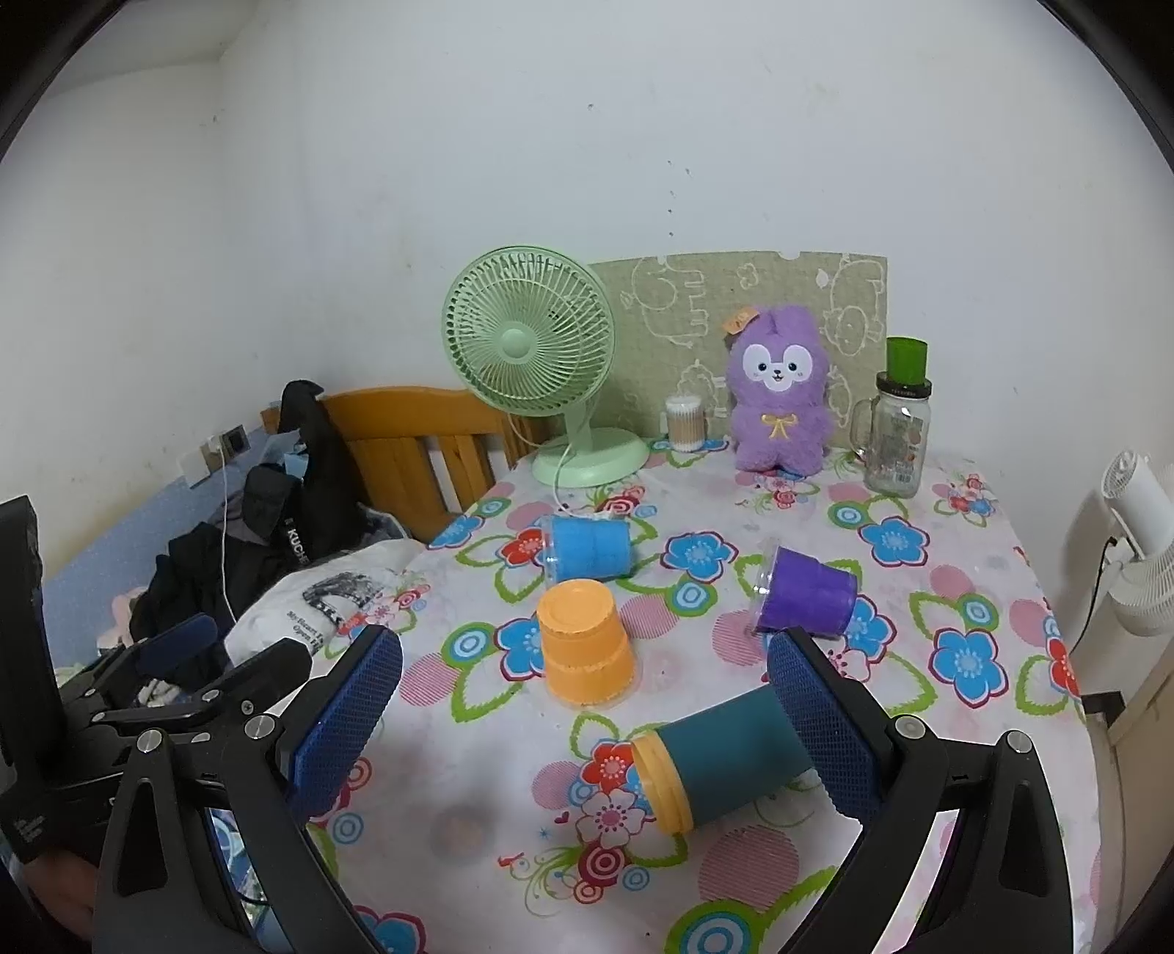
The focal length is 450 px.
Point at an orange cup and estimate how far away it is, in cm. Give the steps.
Position in the image: (588, 657)
Opposite edges: (542, 647), (627, 636)
Span in the image = sqrt((627 - 542)**2 + (647 - 636)**2) = 86 px
Physical span ~ 5.9 cm
Distance = focal length * physical span / span in the image = 450 * 5.9 / 86 = 30.9 cm
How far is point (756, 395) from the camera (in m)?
0.533
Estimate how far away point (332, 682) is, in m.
0.082
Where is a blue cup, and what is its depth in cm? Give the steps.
Position in the image: (580, 548)
Opposite edges: (543, 550), (630, 542)
Span in the image = sqrt((630 - 543)**2 + (550 - 542)**2) = 87 px
Physical span ~ 7.9 cm
Distance = focal length * physical span / span in the image = 450 * 7.9 / 87 = 40.9 cm
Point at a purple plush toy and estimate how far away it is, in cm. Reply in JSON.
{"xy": [776, 376], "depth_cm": 51.5}
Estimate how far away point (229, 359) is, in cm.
104.2
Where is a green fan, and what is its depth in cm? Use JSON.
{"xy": [527, 316], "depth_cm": 47.4}
